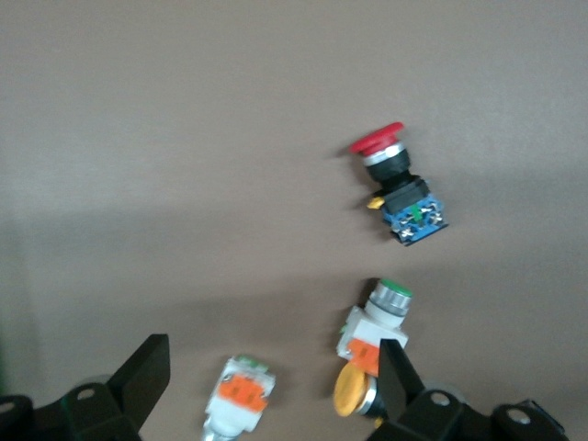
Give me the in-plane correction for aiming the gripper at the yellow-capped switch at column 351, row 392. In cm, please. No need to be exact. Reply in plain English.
Needs 5 cm to the right and 6 cm down to point at the yellow-capped switch at column 351, row 392.
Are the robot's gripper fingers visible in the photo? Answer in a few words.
Yes, they are visible.
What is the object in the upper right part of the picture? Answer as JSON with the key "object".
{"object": "push-button switch with a red cap"}
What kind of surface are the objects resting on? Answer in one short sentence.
They are resting on a plain, smooth greyish-beige surface.
